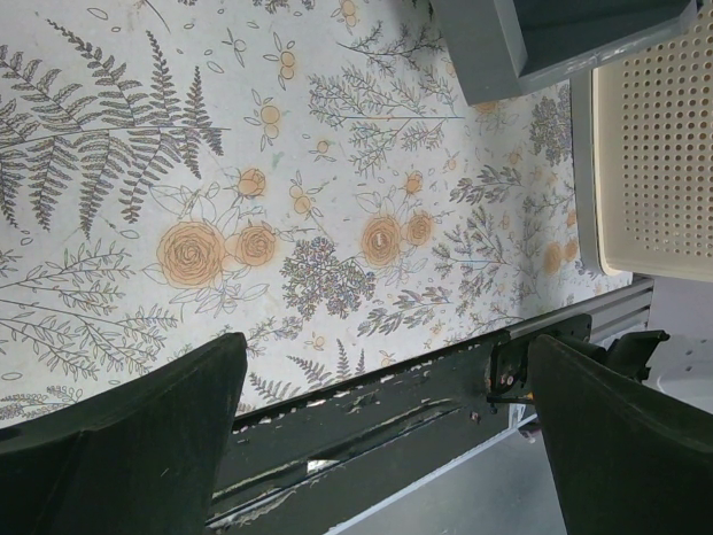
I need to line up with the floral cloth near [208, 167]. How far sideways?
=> left by 10.8 cm
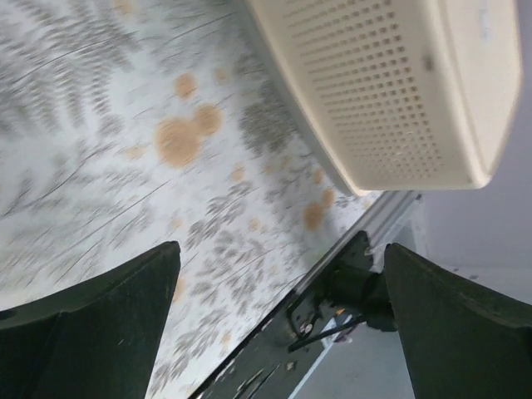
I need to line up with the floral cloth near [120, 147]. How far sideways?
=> left by 14.1 cm
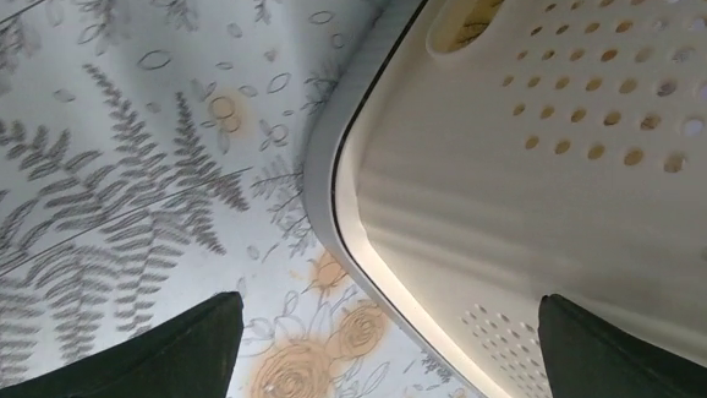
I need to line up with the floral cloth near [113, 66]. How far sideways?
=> left by 8.9 cm
